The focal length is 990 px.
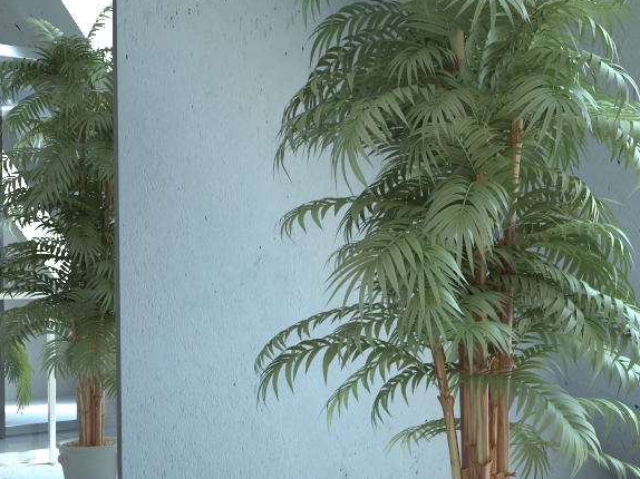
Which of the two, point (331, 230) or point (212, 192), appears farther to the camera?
point (331, 230)

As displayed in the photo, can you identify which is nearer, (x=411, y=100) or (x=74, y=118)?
(x=411, y=100)

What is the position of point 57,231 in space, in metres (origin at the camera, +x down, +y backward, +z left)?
(-0.02, -2.74, 0.73)

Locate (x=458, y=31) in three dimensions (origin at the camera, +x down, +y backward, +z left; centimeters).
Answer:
(-46, -221, -30)

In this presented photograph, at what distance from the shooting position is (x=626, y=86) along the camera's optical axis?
5.90 feet

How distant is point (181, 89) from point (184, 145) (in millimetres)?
168

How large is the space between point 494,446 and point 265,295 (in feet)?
3.66

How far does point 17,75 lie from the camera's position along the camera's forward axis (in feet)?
8.83

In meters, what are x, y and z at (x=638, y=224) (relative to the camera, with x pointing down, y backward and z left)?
(-0.05, -3.16, -1.00)

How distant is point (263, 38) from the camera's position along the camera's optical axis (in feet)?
10.4

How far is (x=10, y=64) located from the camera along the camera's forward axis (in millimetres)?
2684

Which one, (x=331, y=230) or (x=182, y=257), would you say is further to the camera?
(x=331, y=230)

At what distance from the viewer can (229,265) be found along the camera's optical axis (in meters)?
3.05

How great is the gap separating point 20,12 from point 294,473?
64.1 inches

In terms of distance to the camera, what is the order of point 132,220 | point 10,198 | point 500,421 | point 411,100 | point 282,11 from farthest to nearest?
point 282,11 > point 132,220 > point 10,198 > point 500,421 > point 411,100

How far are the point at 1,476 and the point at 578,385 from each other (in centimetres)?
224

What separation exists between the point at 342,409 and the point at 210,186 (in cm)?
88

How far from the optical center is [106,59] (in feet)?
9.37

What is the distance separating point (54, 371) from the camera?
2.71 metres

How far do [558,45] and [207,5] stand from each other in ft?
4.15

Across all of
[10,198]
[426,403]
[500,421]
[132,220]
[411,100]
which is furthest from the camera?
[426,403]

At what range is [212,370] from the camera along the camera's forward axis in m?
2.99

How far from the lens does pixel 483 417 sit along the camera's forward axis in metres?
2.13
